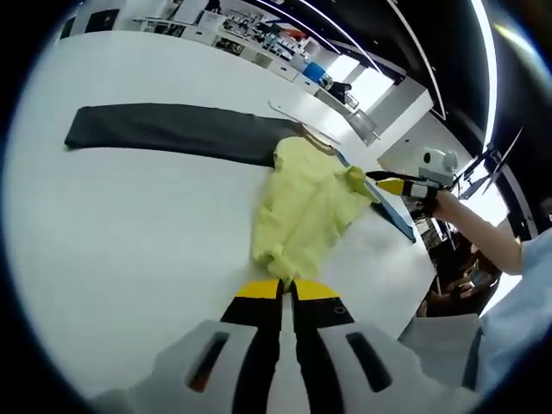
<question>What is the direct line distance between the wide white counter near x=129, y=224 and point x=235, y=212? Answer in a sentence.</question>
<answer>The distance is about 10.7 cm.</answer>
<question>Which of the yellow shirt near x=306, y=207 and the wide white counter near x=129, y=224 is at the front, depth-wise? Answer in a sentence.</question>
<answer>The wide white counter sits closer.</answer>
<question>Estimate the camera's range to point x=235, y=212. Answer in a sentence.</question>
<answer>The depth is 18.2 cm.</answer>
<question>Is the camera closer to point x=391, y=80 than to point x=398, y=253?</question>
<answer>no</answer>
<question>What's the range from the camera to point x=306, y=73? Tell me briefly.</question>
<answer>Depth: 212.2 cm.</answer>
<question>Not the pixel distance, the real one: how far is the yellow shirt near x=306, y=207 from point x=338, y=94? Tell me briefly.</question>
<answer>About 286.1 cm.</answer>
